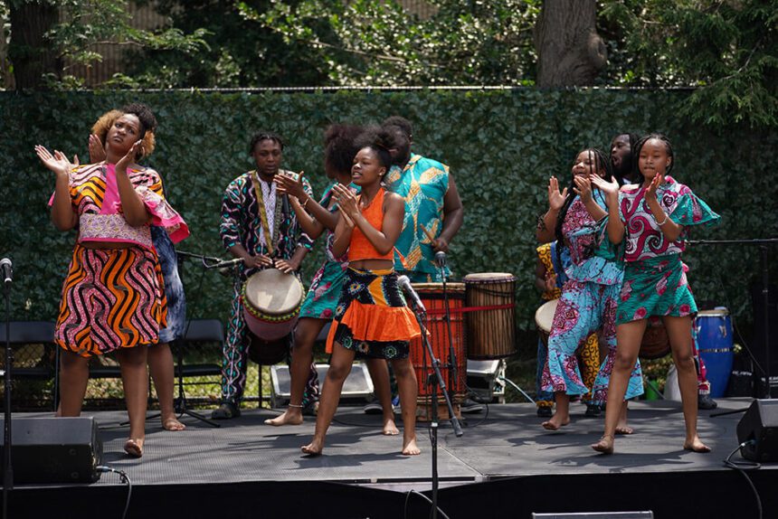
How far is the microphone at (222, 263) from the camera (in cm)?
1477.1
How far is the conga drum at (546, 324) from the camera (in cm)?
1536.1
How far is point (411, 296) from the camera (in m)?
10.824
